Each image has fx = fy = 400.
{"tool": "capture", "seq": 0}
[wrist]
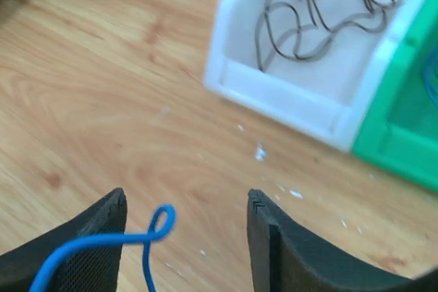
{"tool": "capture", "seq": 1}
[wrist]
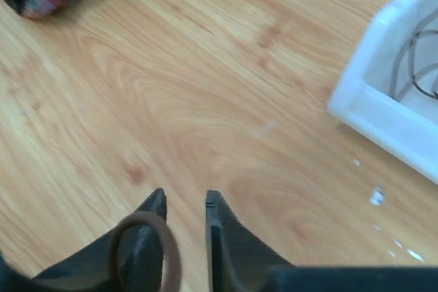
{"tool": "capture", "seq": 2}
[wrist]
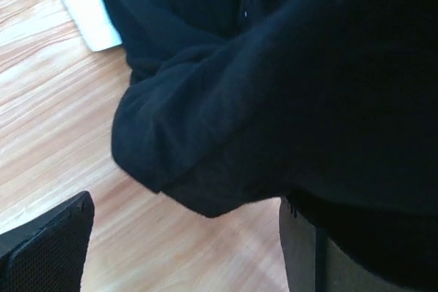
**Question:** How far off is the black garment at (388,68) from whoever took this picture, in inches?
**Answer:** 2.7

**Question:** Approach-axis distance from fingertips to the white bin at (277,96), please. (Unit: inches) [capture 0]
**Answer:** 5.0

